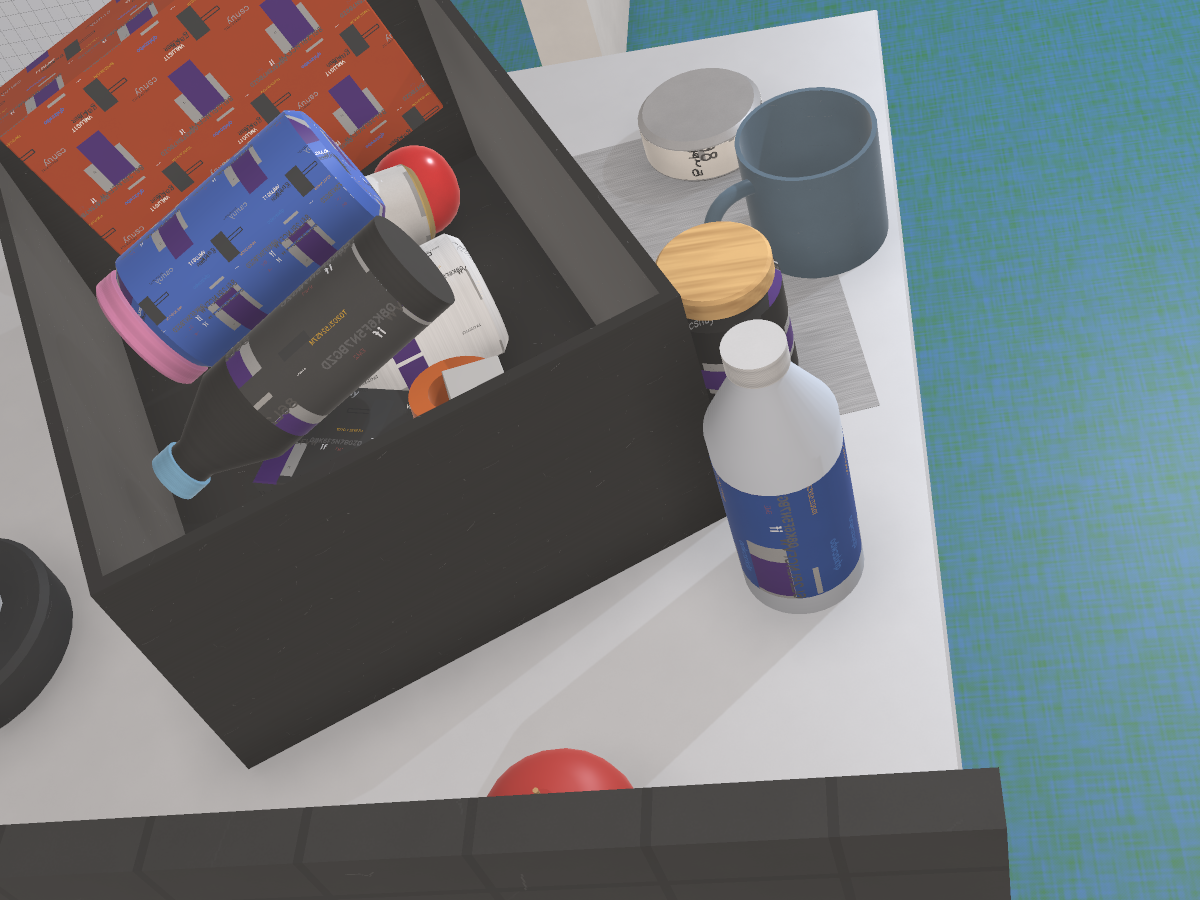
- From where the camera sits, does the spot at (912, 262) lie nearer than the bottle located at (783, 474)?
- No
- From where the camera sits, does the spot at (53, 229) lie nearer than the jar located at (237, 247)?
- No
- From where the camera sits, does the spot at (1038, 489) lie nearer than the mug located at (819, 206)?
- No
